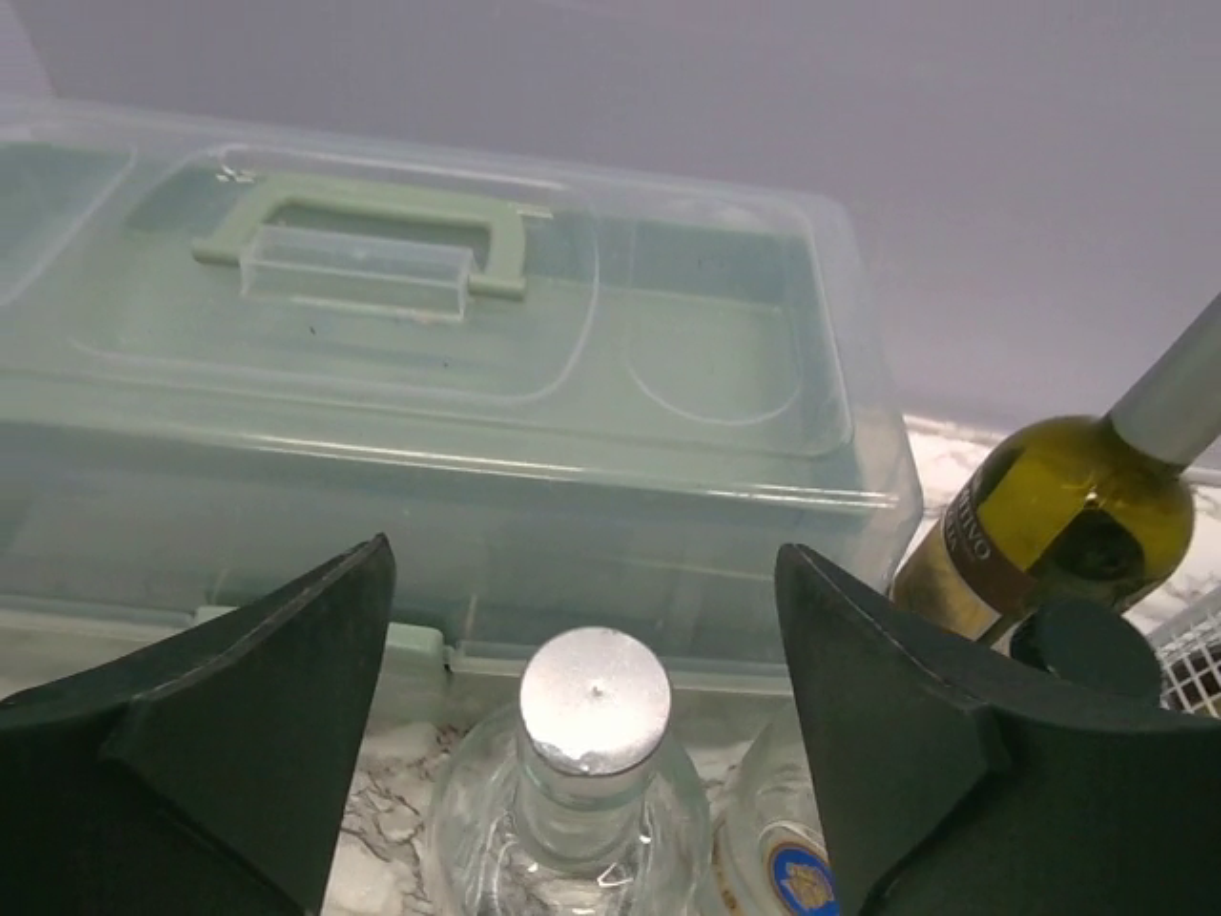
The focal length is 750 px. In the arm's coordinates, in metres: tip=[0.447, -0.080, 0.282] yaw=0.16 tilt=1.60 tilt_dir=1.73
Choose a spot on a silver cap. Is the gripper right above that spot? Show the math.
Silver cap: at (596, 705)
Where the gripper would land: (573, 619)
Offset right in the image ≈ 0.005 m
Offset up in the image ≈ -0.020 m
Image right, in the arm's axes = (cos(yaw), sin(yaw)) = (cos(0.16), sin(0.16)) = (0.987, 0.159)
Image up, in the arm's axes = (-sin(yaw), cos(yaw)) = (-0.159, 0.987)
Move = offset right × image right + offset up × image up = 0.005 × (0.987, 0.159) + (-0.020) × (-0.159, 0.987) = (0.008, -0.019) m
Goal = tip + move = (0.447, -0.080) + (0.008, -0.019) = (0.455, -0.099) m
Distance to move = √(0.008² + (-0.019)²) = 0.021 m
Lined up (within 0.02 m)? 0.021 ≥ 0.02, so no
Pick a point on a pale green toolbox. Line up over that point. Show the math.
Pale green toolbox: at (441, 382)
Where the gripper would land: (573, 619)
Offset right in the image ≈ -0.046 m
Offset up in the image ≈ 0.100 m
Image right, in the arm's axes = (cos(yaw), sin(yaw)) = (cos(0.16), sin(0.16)) = (0.987, 0.159)
Image up, in the arm's axes = (-sin(yaw), cos(yaw)) = (-0.159, 0.987)
Move = offset right × image right + offset up × image up = -0.046 × (0.987, 0.159) + 0.100 × (-0.159, 0.987) = (-0.061, 0.091) m
Goal = tip + move = (0.447, -0.080) + (-0.061, 0.091) = (0.386, 0.011) m
Distance to move = √((-0.061)² + 0.091²) = 0.110 m
Lined up before the move (within 0.02 m)? 0.110 ≥ 0.02, so no
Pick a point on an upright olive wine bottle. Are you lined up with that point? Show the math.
Upright olive wine bottle: at (1040, 518)
Where the gripper would land: (573, 619)
Offset right in the image ≈ 0.171 m
Offset up in the image ≈ 0.080 m
Image right, in the arm's axes = (cos(yaw), sin(yaw)) = (cos(0.16), sin(0.16)) = (0.987, 0.159)
Image up, in the arm's axes = (-sin(yaw), cos(yaw)) = (-0.159, 0.987)
Move = offset right × image right + offset up × image up = 0.171 × (0.987, 0.159) + 0.080 × (-0.159, 0.987) = (0.156, 0.106) m
Goal = tip + move = (0.447, -0.080) + (0.156, 0.106) = (0.603, 0.026) m
Distance to move = √(0.156² + 0.106²) = 0.189 m
Lined up (within 0.02 m)? 0.189 ≥ 0.02, so no
